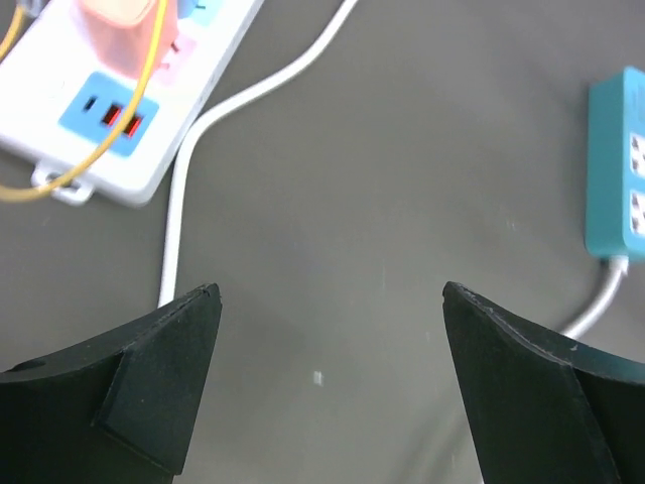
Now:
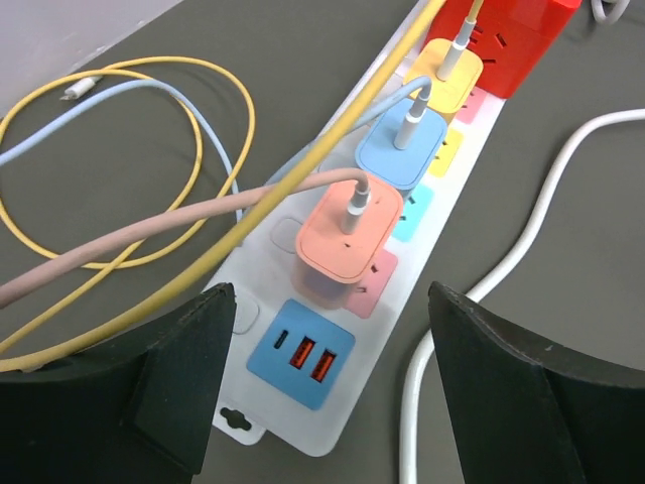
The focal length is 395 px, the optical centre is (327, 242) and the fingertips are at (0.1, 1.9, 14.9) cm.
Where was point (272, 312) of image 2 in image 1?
[82, 79]
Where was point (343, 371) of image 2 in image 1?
[150, 128]
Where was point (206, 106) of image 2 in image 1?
out of view
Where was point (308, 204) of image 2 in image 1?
out of view
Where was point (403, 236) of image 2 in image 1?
[202, 20]
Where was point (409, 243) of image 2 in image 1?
[208, 27]
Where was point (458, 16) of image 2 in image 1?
out of view
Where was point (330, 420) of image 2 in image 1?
[141, 163]
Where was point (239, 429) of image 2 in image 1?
[69, 188]
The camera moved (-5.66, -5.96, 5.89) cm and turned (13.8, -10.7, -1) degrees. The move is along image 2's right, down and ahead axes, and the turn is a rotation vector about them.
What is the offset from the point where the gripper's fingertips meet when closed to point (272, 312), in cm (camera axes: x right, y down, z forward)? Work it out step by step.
Same point in image 1: (82, 79)
Lens distortion: small
With the camera's turn undone = (82, 79) rotated by (-13.8, 10.7, 1) degrees = (188, 188)
Disparity in y = 188 - 312 = -124 px
Pixels from centre = 188 - 242 = -54 px
Depth = (focal length * move down - pixels from centre * move ahead) / disparity = (395 * (-5.96) - (-54) * 5.89) / (-124) = (-2354.2 - (-318.06)) / (-124) = -2036.14 / (-124) = 16.4 cm
Right of the camera = (x - centre x) * depth / focal length = (272 - 327) * 16.4 / 395 = -2.3 cm
Down from the camera = (y - centre y) * depth / focal length = (312 - 242) * 16.4 / 395 = 2.9 cm
From the fingertips = (right, down, depth) - fingertips = (-2.3, 2.9, 16.4) - (0.1, 1.9, 14.9) = (-2.4, 1.0, 1.5) cm
Between the fingers? maybe
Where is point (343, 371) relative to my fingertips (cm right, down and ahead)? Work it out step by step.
Same point in image 1: (150, 128)
Lens distortion: small
With the camera's turn undone = (150, 128) rotated by (-13.8, 10.7, 1) degrees = (239, 228)
Disparity in y = 228 - 371 = -143 px
Pixels from centre = 228 - 242 = -14 px
Depth = (focal length * move down - pixels from centre * move ahead) / disparity = (395 * (-5.96) - (-14) * 5.89) / (-143) = (-2354.2 - (-82.46)) / (-143) = -2271.74 / (-143) = 15.9 cm
Right of the camera = (x - centre x) * depth / focal length = (343 - 327) * 15.9 / 395 = 0.6 cm
Down from the camera = (y - centre y) * depth / focal length = (371 - 242) * 15.9 / 395 = 5.2 cm
From the fingertips = (right, down, depth) - fingertips = (0.6, 5.2, 15.9) - (0.1, 1.9, 14.9) = (0.5, 3.3, 1.0) cm
Between the fingers? no
